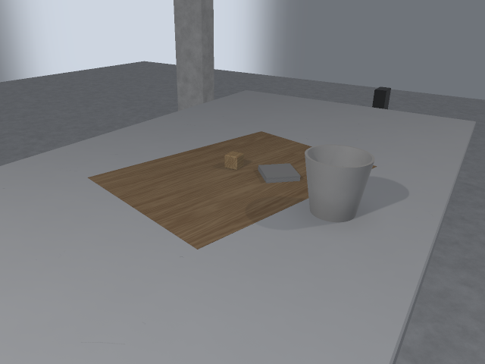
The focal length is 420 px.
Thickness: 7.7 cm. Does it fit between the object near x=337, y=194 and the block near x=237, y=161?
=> Yes
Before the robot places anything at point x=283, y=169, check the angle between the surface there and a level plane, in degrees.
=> 0
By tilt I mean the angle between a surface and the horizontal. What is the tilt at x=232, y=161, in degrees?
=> 90
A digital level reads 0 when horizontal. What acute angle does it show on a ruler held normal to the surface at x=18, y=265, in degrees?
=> 90
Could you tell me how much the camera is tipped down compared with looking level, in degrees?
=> 23
